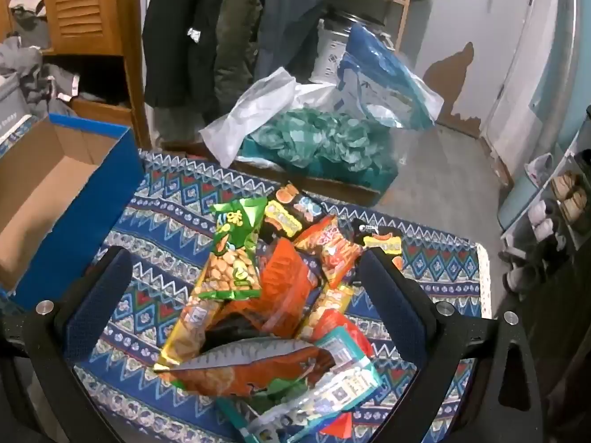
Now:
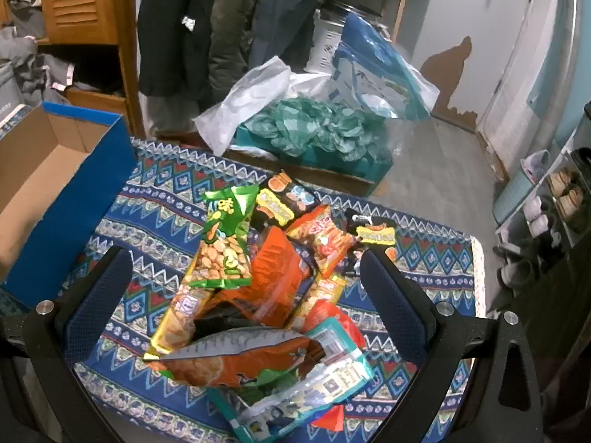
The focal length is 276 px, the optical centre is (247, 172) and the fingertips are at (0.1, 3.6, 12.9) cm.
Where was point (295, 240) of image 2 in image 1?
[303, 251]
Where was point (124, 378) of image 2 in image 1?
[133, 389]
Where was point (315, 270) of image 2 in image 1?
[323, 280]
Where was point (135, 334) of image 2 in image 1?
[145, 345]
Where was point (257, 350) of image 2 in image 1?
[268, 360]
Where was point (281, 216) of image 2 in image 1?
[289, 227]
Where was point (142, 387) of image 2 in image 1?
[151, 397]
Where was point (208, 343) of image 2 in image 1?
[218, 354]
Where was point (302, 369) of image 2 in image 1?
[311, 377]
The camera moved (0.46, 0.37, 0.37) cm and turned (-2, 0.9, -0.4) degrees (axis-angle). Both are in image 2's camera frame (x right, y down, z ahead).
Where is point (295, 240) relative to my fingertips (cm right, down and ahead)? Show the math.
Same point in image 1: (303, 251)
Lens distortion: small
With the camera's turn undone = (303, 251) rotated by (2, -0.9, 0.4) degrees = (297, 241)
Shift in x = 297 - 295 = 2 px, too small to triangulate
Estimated depth ≈ 37.2 cm
Right of the camera ≈ 6.6 cm
Down from the camera ≈ 9.4 cm
Offset = (right, down, depth) - fingertips = (6.6, 9.4, 37.2) - (0.1, 3.6, 12.9) = (6.5, 5.8, 24.3) cm
Between the fingers? no
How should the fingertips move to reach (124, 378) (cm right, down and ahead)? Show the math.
Same point in image 1: (133, 389)
Lens distortion: too large to triangulate
Estimated depth ≈ 22.3 cm
Right of the camera ≈ -14.0 cm
Down from the camera ≈ 23.4 cm
Offset = (right, down, depth) - fingertips = (-14.0, 23.4, 22.3) - (0.1, 3.6, 12.9) = (-14.1, 19.8, 9.4) cm
Between the fingers? no
